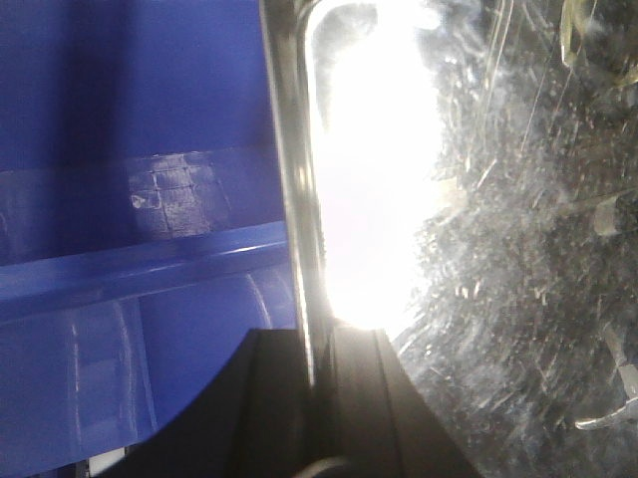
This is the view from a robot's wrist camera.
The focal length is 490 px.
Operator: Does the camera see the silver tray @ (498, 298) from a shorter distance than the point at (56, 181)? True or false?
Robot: true
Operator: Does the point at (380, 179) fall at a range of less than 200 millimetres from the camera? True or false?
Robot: true
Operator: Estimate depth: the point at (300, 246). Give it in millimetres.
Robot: The camera is 117 millimetres from the point at (300, 246).
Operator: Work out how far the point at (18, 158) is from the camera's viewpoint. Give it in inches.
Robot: Depth: 16.5 inches.
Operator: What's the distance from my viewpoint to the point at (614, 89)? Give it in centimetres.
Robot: The camera is 19.0 centimetres from the point at (614, 89).
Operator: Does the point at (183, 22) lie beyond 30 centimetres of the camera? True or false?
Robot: true
